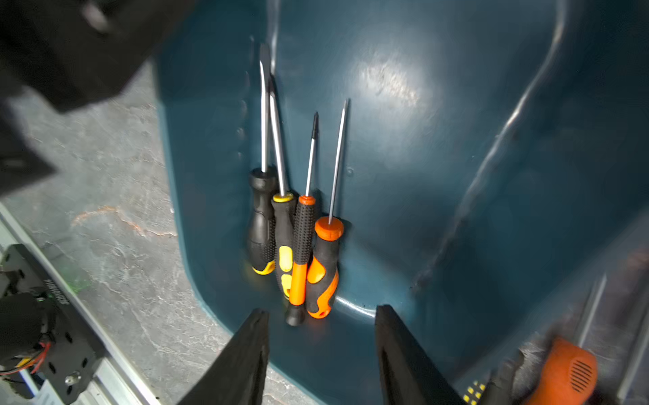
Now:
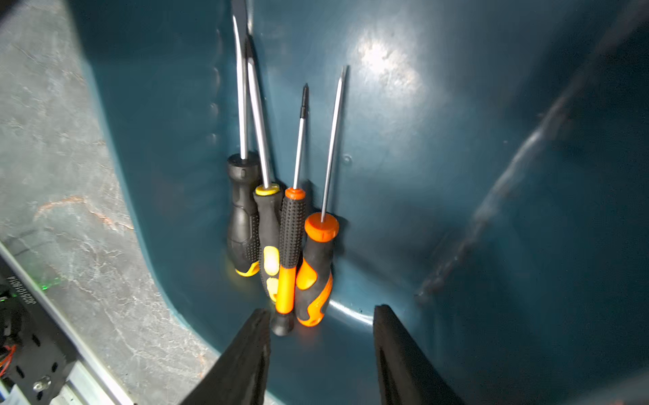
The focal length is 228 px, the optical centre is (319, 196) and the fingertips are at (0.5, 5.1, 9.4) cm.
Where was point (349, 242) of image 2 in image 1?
[352, 241]
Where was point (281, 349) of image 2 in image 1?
[293, 339]
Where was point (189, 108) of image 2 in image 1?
[221, 133]
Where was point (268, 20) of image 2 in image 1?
[286, 65]
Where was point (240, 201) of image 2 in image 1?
[260, 207]
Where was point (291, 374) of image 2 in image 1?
[303, 360]
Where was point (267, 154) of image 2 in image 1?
[283, 168]
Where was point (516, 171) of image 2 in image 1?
[481, 179]
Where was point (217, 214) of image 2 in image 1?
[238, 220]
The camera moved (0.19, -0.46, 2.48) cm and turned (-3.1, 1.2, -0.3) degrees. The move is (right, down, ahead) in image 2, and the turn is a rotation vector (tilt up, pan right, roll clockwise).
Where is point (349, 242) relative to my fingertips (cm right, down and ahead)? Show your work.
Match in image 1: (352, 241)
Lens distortion: small
Without the rotation = (352, 241) rotated by (3.1, -1.2, 0.3) degrees = (347, 228)
Disparity in y = 228 - 242 = -14 px
Pixels from centre = 228 - 196 = 32 px
Depth = (focal length * move down - pixels from centre * move ahead) / disparity = (228 * (-0.46) - 32 * 2.48) / (-14) = (-104.88 - 79.36) / (-14) = -184.24 / (-14) = 13.2 cm
Right of the camera: about 1.7 cm
Down from the camera: about 2.4 cm
From the fingertips = (right, down, depth) - fingertips = (1.7, 2.4, 13.2) - (0.5, 5.1, 9.4) = (1.2, -2.7, 3.8) cm
Between the fingers? no
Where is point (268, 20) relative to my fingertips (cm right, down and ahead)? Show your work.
Match in image 1: (286, 65)
Lens distortion: small
Without the rotation = (286, 65) rotated by (3.1, -1.2, 0.3) degrees = (281, 47)
Disparity in y = 47 - 20 = 27 px
Pixels from centre = 47 - 196 = -149 px
Depth = (focal length * move down - pixels from centre * move ahead) / disparity = (228 * (-0.46) - (-149) * 2.48) / 27 = (-104.88 - (-369.52)) / 27 = 264.64 / 27 = 9.8 cm
Right of the camera: about -2.2 cm
Down from the camera: about -7.1 cm
From the fingertips = (right, down, depth) - fingertips = (-2.2, -7.1, 9.8) - (0.5, 5.1, 9.4) = (-2.7, -12.2, 0.4) cm
Between the fingers? no
